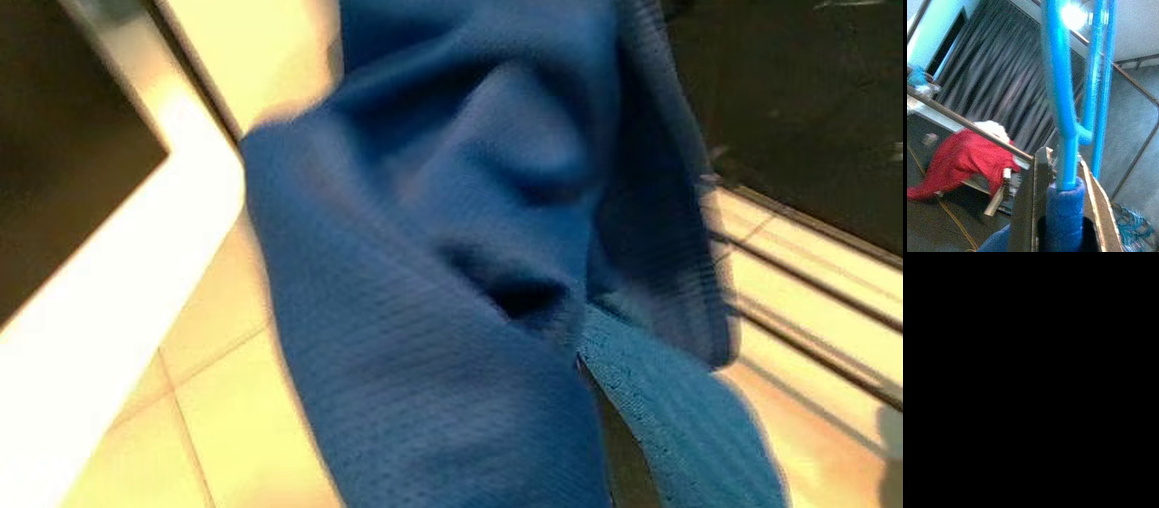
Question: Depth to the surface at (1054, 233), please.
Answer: approx. 6.3 cm

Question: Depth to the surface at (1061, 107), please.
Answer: approx. 6.1 cm

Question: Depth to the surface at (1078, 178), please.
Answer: approx. 6.7 cm

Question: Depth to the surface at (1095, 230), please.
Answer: approx. 6.3 cm

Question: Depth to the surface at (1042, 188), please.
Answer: approx. 7.4 cm

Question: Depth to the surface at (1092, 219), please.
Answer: approx. 6.5 cm

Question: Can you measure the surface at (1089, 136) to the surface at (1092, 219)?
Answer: approx. 3.1 cm

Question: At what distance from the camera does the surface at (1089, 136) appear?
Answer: approx. 8.3 cm

